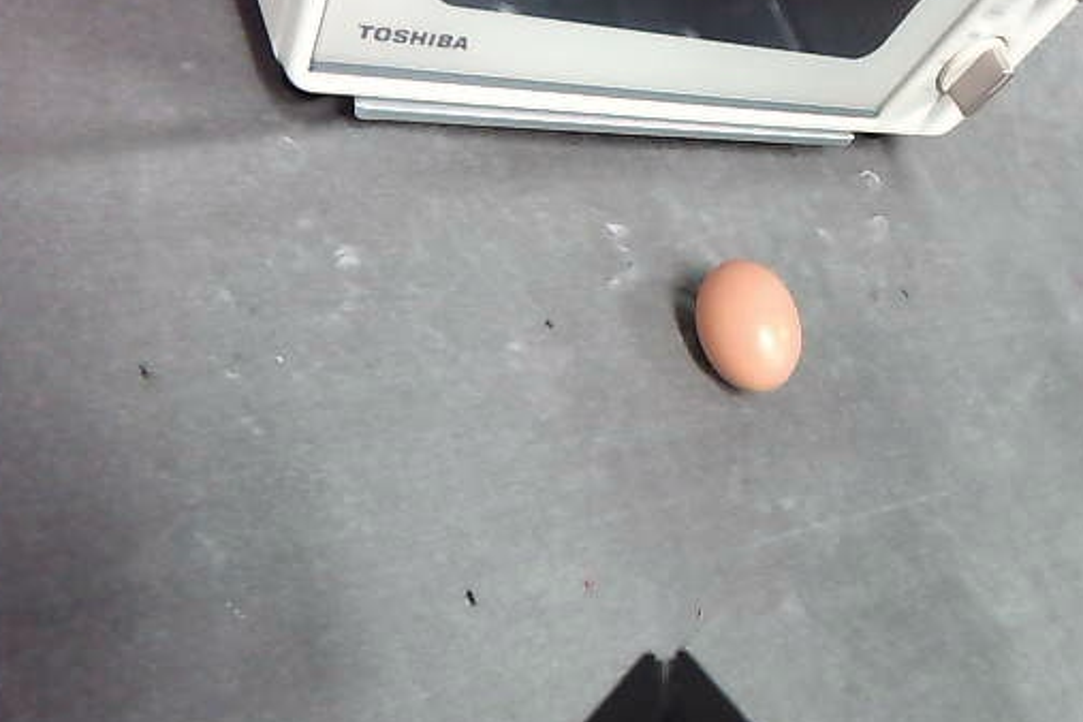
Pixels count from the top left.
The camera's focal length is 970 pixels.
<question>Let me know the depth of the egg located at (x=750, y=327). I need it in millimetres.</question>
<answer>Roughly 401 mm from the viewpoint.</answer>
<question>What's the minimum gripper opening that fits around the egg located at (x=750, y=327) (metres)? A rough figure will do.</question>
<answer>That'd be about 0.04 m.</answer>
